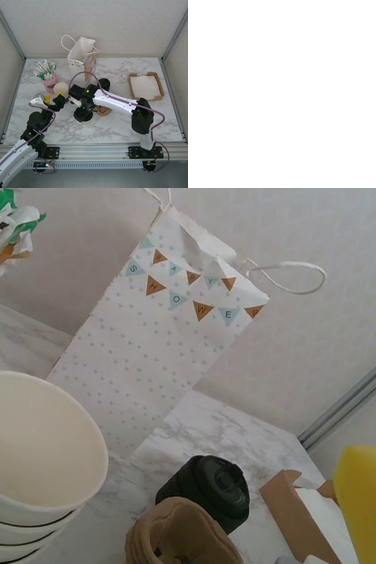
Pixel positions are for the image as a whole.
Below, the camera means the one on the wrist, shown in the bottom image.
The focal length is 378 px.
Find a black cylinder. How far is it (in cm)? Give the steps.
Location: (208, 491)
Edge pixels: (173, 474), (249, 506)
Size in pixels = √((249 − 173)² + (506 − 474)²) = 82 px
Actual size ≈ 9.0 cm
Distance from the camera = focal length × actual size / size in pixels = 378 × 9.0 / 82 = 41.5 cm
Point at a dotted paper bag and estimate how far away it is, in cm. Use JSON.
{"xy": [165, 336], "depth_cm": 32.5}
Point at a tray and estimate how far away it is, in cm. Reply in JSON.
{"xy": [285, 504], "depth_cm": 56.4}
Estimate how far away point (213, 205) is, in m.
0.580
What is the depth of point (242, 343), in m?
0.752
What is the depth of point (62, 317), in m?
0.644
